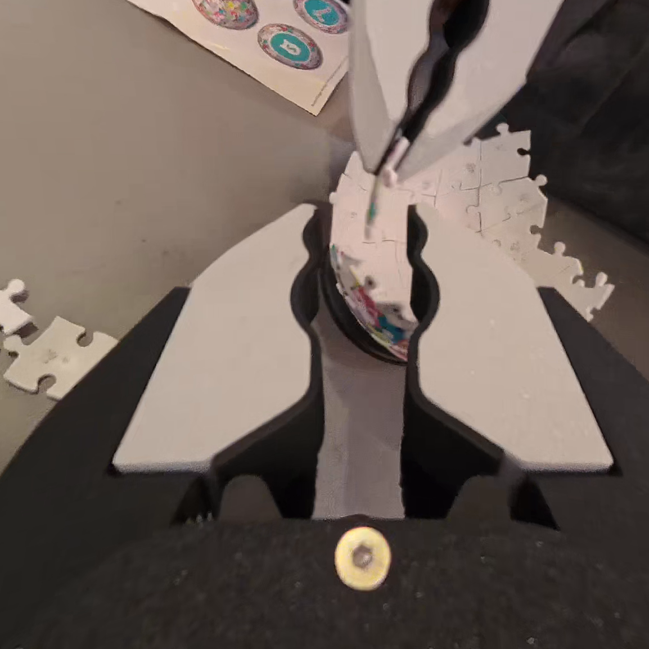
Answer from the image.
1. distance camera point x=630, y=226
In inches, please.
The depth at point x=630, y=226 is 13.5 inches.
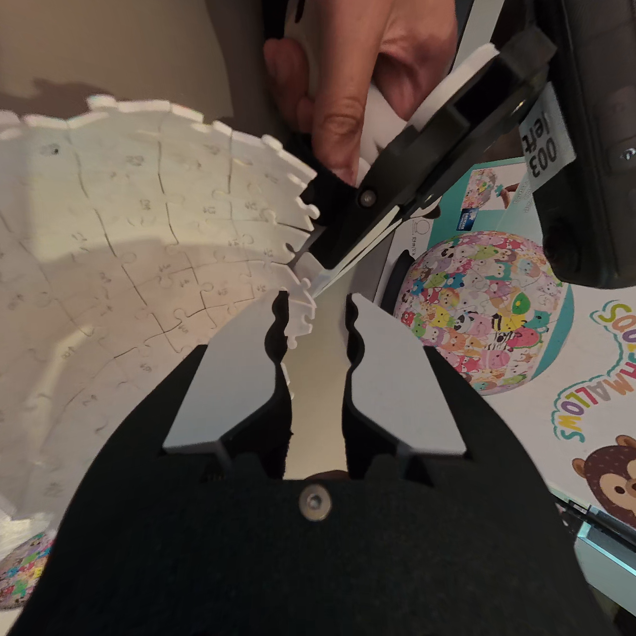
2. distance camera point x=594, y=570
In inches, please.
The depth at point x=594, y=570 is 134.3 inches.
